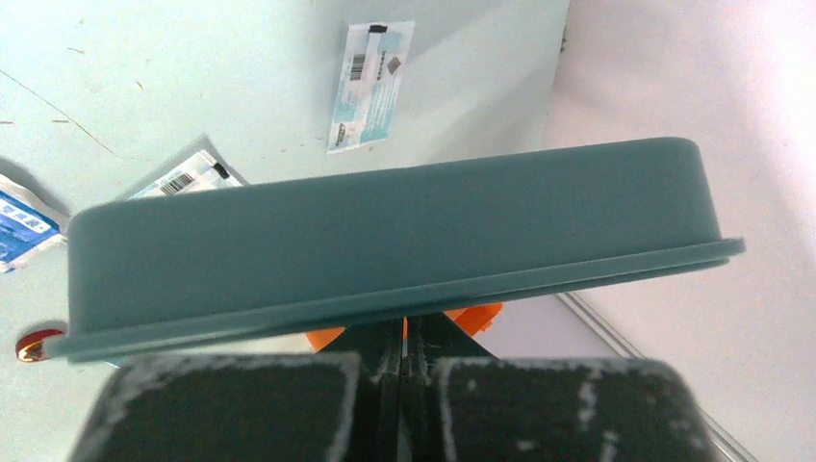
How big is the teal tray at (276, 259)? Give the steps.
Physical size ≈ 13.5 cm
Edge pixels: (70, 286), (709, 197)
Size in the image = √((709 − 70)² + (286 − 197)²) = 645 px
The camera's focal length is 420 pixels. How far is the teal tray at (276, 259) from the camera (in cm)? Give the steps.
Depth = focal length × physical size ÷ size in the image = 420 × 13.5 ÷ 645 = 8.8 cm
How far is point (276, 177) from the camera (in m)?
0.318
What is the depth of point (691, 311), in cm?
59.5
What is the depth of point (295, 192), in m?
0.086
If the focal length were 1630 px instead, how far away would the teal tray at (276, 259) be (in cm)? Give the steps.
Depth = focal length × physical size ÷ size in the image = 1630 × 13.5 ÷ 645 = 34.1 cm
